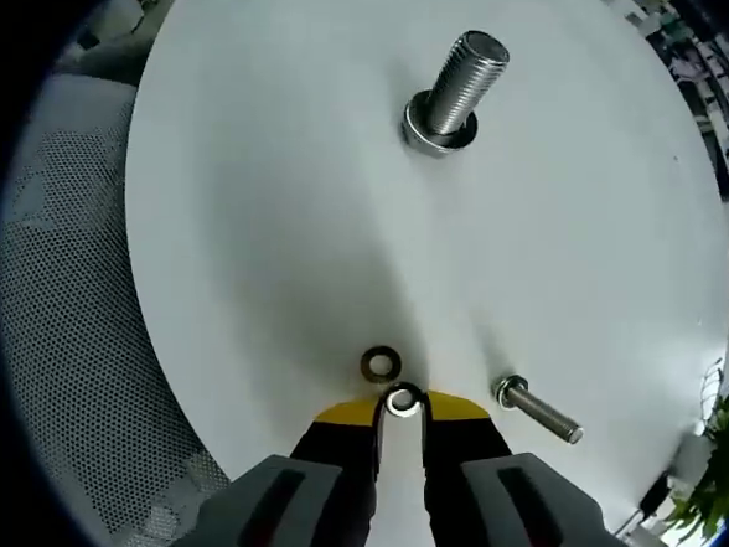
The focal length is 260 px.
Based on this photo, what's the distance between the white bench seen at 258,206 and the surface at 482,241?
Around 11.4 centimeters.
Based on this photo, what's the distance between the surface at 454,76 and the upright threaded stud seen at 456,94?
Around 1.0 centimeters.
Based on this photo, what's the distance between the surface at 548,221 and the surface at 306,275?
Around 13.9 centimeters.
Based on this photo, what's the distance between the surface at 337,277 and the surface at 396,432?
Around 8.7 centimeters.
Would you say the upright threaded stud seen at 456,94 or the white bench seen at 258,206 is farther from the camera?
The white bench.
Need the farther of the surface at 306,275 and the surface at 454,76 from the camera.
The surface at 306,275.
